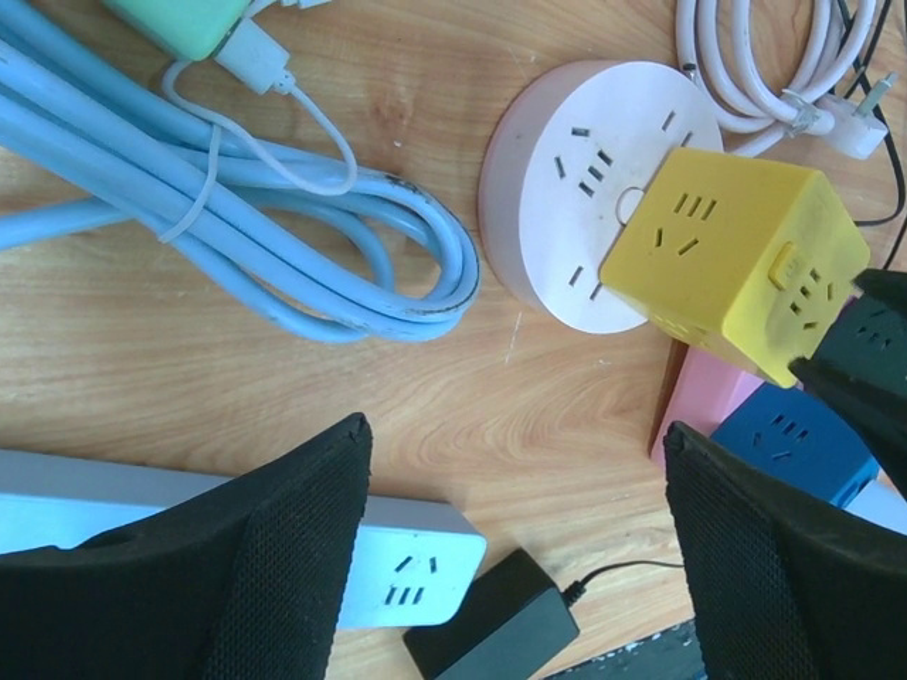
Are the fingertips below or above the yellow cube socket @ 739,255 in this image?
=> Below.
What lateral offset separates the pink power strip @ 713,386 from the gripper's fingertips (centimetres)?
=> Right 9.1 cm.
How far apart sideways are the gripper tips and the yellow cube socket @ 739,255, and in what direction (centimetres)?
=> Right 6.8 cm.
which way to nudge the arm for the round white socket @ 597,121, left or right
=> Right.
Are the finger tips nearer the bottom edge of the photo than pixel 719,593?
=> No.
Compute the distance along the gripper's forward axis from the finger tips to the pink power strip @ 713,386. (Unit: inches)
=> 3.6 in.
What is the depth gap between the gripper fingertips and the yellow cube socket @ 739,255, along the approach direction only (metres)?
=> 0.062 m.
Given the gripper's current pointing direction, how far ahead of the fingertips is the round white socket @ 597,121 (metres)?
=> 0.109 m.
